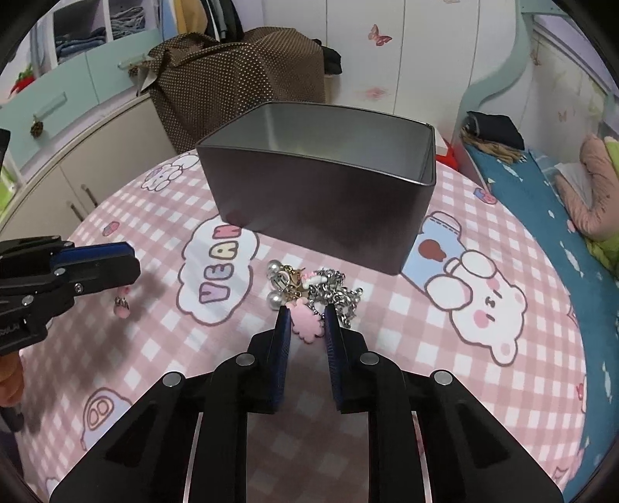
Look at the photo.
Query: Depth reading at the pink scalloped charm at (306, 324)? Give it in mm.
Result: About 128 mm.
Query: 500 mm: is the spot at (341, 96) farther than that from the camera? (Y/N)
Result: Y.
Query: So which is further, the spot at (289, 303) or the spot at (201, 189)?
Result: The spot at (201, 189).
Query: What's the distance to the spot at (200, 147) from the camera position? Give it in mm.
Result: About 131 mm.
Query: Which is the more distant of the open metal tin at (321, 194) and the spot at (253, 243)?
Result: The spot at (253, 243).
